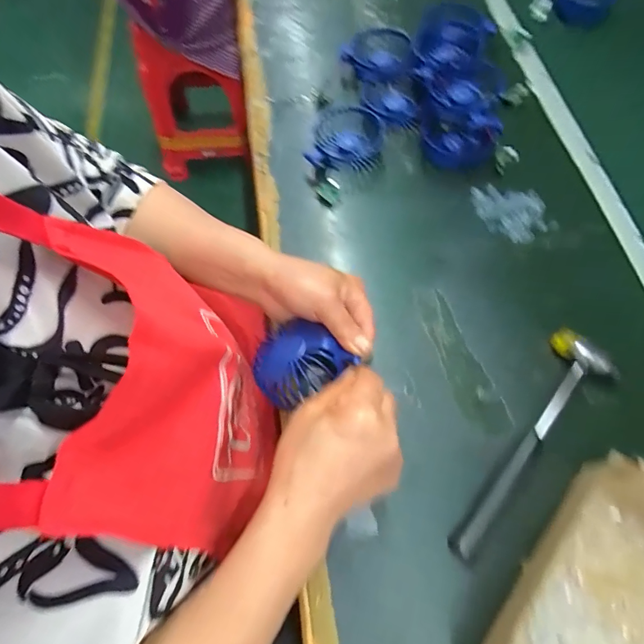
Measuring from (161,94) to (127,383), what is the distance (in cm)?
117.3

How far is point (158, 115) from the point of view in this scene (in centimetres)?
115.1

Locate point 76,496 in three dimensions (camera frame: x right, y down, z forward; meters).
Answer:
(-0.123, 0.087, 0.198)

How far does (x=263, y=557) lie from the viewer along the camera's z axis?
25.5 cm

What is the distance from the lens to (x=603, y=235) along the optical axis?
43.0cm

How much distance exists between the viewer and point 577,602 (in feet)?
1.018

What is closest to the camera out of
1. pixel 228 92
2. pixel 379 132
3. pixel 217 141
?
pixel 379 132

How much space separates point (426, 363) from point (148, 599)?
300 millimetres

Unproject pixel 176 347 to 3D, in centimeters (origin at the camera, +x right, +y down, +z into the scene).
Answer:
(-9.2, 1.6, 25.0)

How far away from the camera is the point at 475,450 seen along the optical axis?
37.5cm

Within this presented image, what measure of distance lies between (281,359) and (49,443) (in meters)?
0.178

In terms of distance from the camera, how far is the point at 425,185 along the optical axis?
47.8 cm

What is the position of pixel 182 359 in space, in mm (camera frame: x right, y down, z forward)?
(-90, 24, 256)

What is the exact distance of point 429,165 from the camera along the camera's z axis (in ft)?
1.629

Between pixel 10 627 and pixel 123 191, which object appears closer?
pixel 10 627

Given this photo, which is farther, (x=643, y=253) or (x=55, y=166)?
(x=643, y=253)

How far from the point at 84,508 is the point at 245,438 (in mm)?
187

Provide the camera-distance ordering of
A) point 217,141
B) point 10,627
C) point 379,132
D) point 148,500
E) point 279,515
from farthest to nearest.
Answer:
point 217,141 → point 379,132 → point 279,515 → point 148,500 → point 10,627

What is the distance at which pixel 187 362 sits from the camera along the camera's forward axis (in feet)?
0.856

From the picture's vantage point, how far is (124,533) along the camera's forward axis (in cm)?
21.7

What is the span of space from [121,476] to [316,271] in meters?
0.205

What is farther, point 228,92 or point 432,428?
point 228,92

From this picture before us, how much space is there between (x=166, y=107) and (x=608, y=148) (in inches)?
45.00
